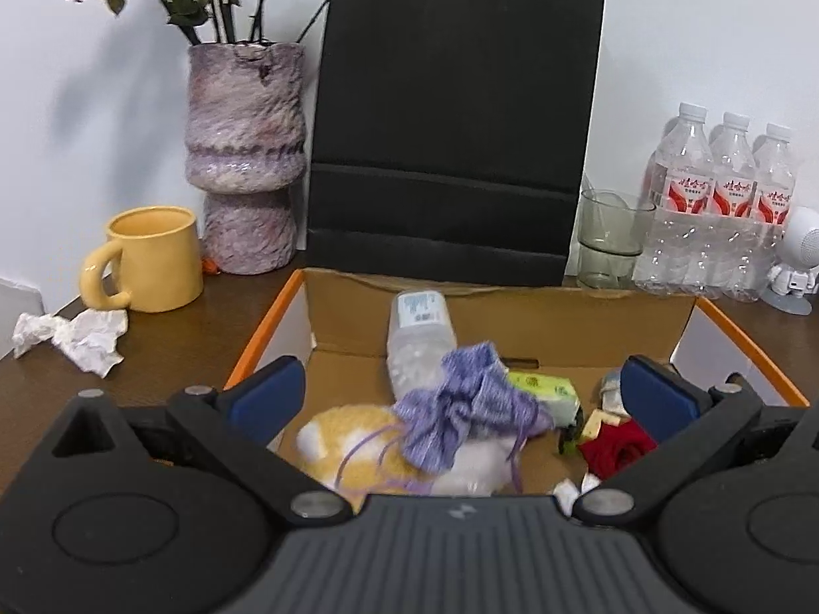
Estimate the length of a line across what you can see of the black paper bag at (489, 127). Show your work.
True size ≈ 24.9 cm
Opposite edges: (315, 108), (587, 138)
Size in the image = √((587 − 315)² + (138 − 108)²) = 274 px
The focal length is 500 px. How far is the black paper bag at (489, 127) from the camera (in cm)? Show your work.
Depth = focal length × true size / size in the image = 500 × 24.9 / 274 = 45.4 cm
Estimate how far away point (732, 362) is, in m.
0.322
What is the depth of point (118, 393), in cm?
28.3
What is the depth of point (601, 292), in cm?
37.9
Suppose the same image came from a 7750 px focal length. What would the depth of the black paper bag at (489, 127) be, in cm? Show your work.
Depth = focal length × true size / size in the image = 7750 × 24.9 / 274 = 704.3 cm
